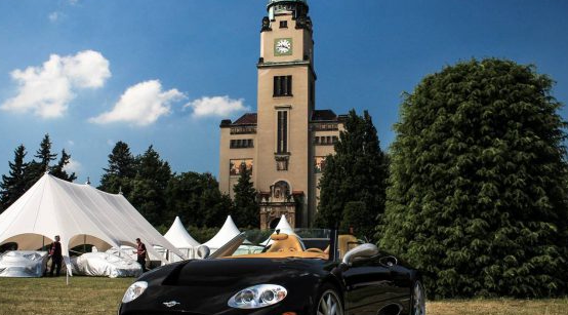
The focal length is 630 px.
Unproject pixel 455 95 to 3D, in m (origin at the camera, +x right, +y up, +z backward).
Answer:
(3.54, 1.27, -12.97)

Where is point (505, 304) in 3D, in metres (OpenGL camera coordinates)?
(3.91, -2.58, -11.09)

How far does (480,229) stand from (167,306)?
901cm

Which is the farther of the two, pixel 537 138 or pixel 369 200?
pixel 369 200

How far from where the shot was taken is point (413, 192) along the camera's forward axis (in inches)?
519

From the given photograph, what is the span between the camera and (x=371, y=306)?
600 cm

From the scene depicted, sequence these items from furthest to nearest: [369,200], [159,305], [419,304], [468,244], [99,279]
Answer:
1. [369,200]
2. [99,279]
3. [468,244]
4. [419,304]
5. [159,305]

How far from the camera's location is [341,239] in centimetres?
673

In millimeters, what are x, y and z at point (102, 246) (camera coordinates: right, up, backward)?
(-9278, -4549, -32086)

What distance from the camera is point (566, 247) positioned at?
12598mm

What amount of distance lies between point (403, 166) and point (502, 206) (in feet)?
7.27

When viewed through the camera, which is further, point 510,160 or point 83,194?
point 83,194

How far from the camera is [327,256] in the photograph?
5959mm

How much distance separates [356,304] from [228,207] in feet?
238

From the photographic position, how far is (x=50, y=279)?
21181mm

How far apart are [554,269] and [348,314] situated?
8285 mm

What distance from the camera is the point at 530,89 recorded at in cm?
1277

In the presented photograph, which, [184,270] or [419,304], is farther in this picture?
[419,304]

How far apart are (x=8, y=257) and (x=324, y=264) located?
21.7 meters

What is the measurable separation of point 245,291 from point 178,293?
517 mm

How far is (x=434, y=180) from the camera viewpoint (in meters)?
13.0

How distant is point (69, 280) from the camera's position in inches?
800

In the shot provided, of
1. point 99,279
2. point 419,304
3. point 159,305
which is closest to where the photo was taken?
point 159,305
